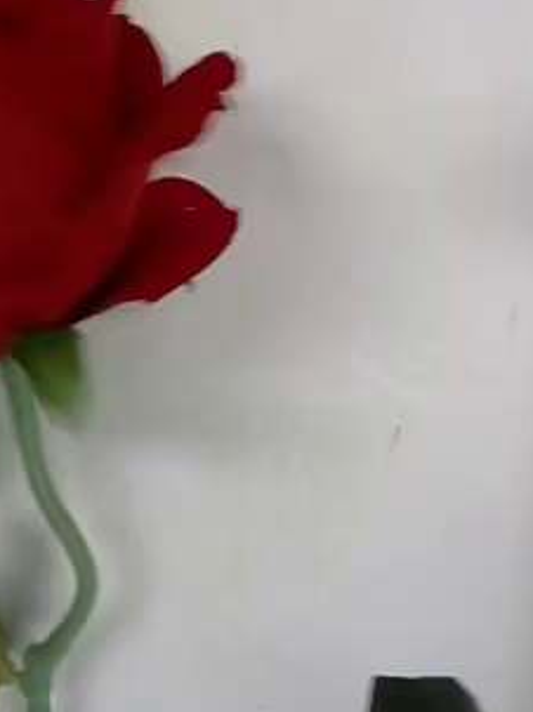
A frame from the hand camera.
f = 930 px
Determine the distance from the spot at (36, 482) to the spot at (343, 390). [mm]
71 millimetres.

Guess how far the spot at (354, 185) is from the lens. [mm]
200 millimetres.

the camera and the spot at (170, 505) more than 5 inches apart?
Yes.

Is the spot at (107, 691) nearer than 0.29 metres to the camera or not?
Yes.

